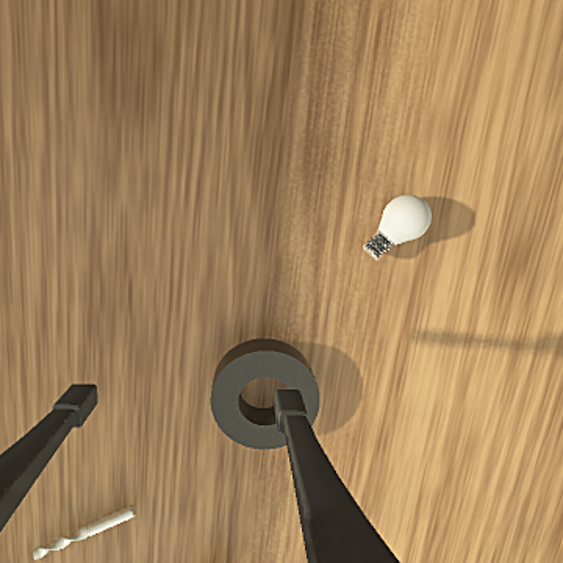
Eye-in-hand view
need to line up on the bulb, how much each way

0.102 m to the right and 0.056 m up in the gripper's own frame.

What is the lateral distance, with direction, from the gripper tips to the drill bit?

Roughly 0.085 m to the left.

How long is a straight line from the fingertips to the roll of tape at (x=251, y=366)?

About 0.088 m straight-line.

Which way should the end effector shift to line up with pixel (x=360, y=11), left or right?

Confirmed: right.

